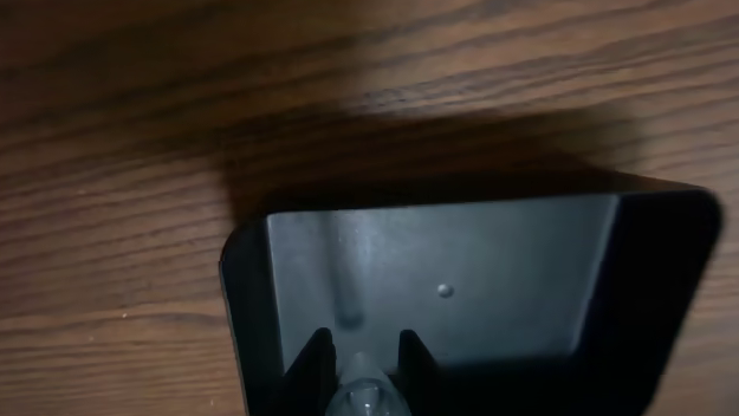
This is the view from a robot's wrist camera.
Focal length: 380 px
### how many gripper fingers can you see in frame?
Two gripper fingers are visible.

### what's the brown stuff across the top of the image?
A wood-grain surface

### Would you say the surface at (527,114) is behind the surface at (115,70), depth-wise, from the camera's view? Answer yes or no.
yes

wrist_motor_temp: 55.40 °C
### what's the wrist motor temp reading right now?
55.40 °C

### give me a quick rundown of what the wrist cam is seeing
The camera looks down on a dark, open-topped container with sloped sides, sitting on a brown wood-grain surface. The gripper's dark tips poke in from the bottom edge, with a clear or pale rounded item between them. Lighting is dim and the container casts a shadow on the wood.

